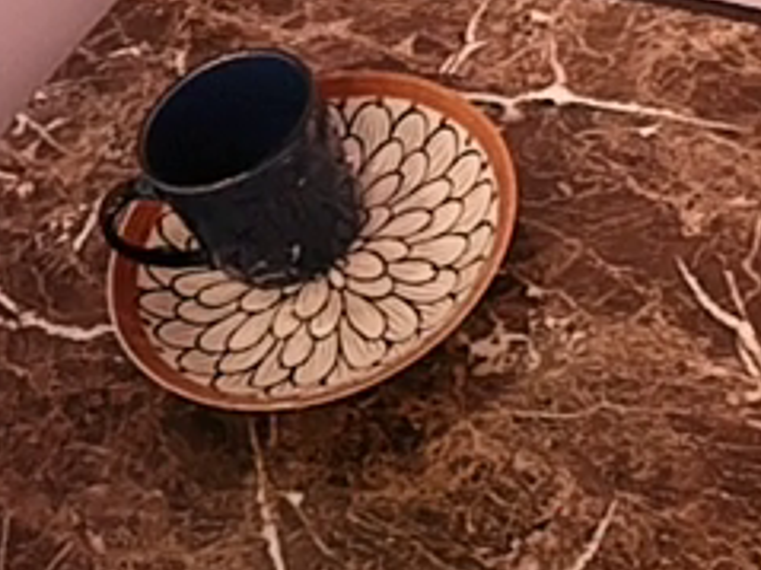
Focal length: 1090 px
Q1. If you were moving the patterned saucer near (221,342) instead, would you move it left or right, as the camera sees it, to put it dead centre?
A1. right

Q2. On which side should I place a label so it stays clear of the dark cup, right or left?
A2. right

